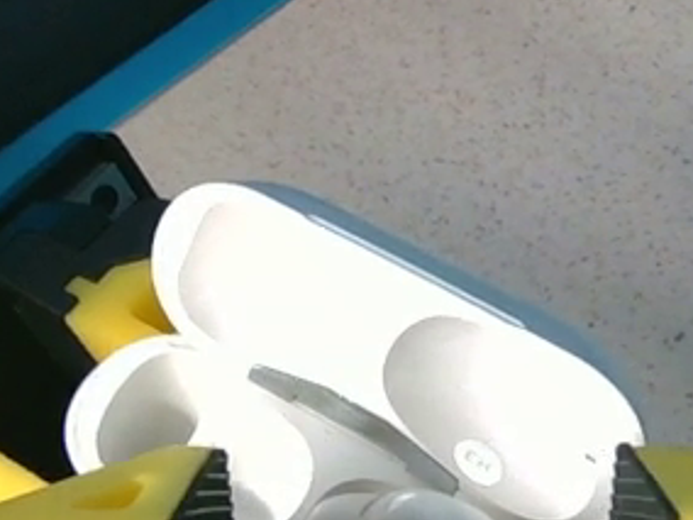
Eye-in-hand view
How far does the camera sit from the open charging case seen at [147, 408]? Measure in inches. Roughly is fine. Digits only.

5

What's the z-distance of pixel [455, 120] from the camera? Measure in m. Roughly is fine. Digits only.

0.57

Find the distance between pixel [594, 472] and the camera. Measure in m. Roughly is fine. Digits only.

0.10

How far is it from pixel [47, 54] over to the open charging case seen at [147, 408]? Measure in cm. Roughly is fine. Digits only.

64

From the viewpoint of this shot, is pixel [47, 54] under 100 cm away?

yes

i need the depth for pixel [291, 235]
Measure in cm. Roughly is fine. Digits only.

11

